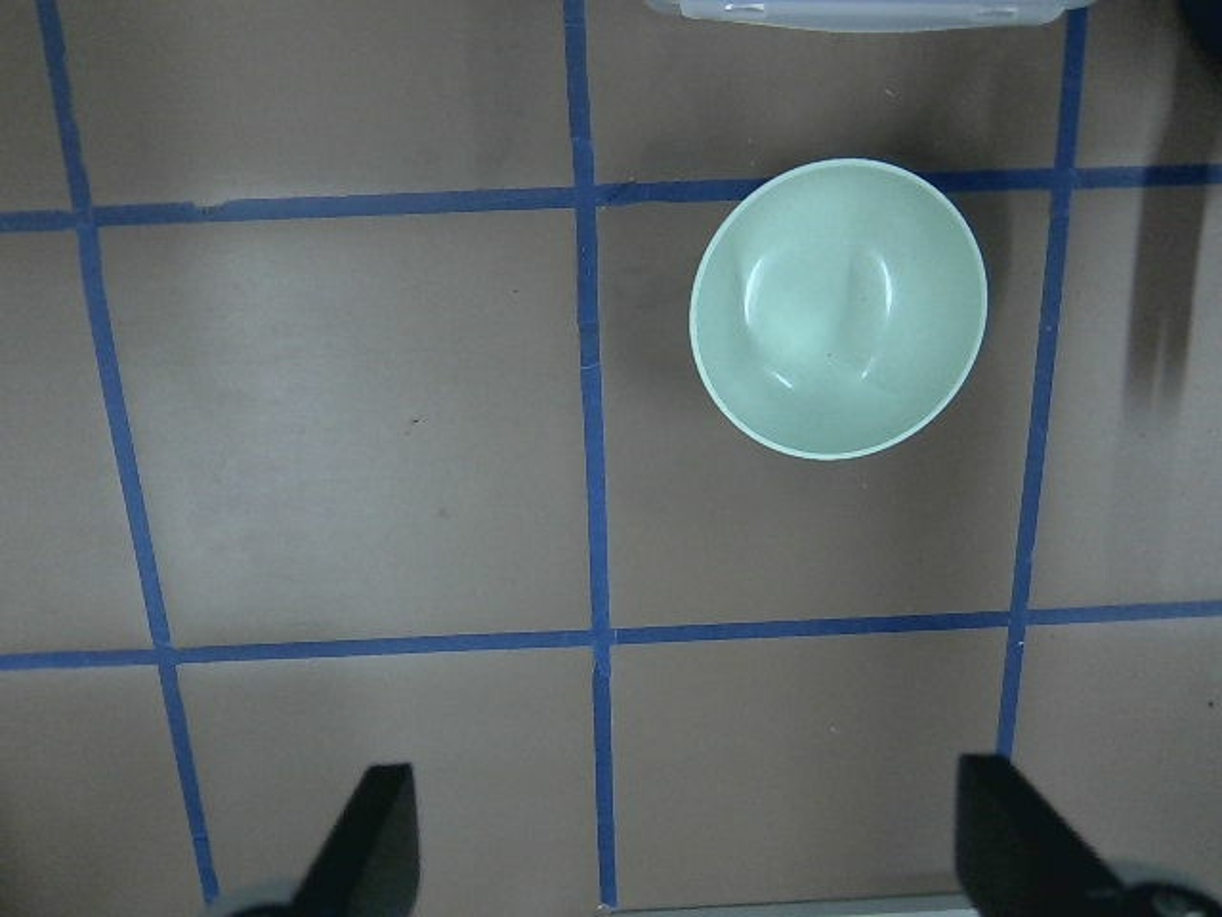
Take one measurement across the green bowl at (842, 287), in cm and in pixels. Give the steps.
Physical size ≈ 13.4 cm
Edges: (729, 418), (946, 200)
Apparent size = √((946 − 729)² + (418 − 200)²) = 308 px
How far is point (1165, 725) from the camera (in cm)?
53.1
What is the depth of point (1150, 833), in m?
0.553
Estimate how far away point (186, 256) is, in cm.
43.9
